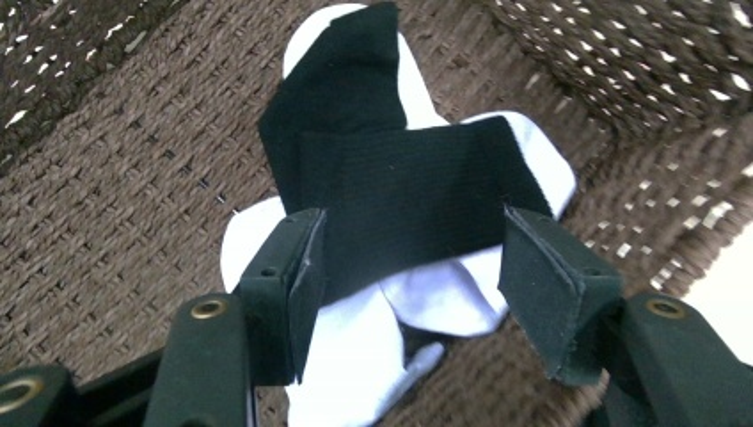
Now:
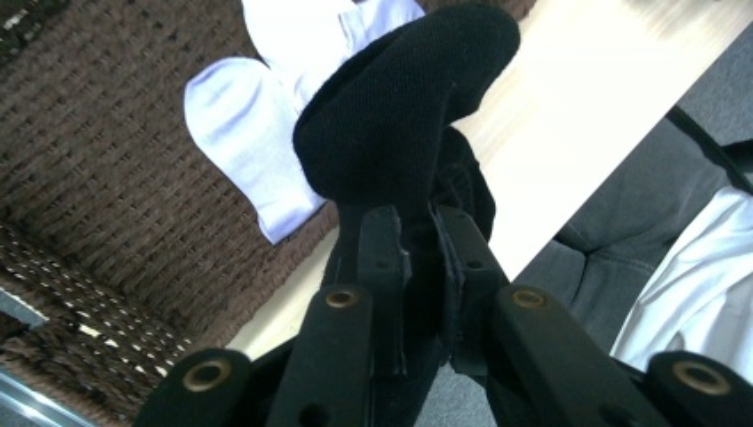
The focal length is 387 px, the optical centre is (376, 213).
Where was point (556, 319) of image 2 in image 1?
on the gripper
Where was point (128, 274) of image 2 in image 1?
out of view
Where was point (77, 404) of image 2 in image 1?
out of view
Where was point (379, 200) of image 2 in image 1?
moved
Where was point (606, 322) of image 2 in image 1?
out of view
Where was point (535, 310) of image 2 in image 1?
on the gripper
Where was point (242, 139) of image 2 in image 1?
hidden
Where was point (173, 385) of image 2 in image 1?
on the gripper
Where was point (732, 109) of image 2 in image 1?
out of view
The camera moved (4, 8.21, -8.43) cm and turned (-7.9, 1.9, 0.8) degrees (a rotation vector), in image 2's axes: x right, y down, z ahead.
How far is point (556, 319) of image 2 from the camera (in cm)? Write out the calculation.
Same point in image 1: it moves with the camera, so can't triangulate
Depth by eye ≈ 6.6 cm
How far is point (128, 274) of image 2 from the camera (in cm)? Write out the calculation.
Same point in image 1: out of view, so can't triangulate
Depth by eye ≈ 31.2 cm
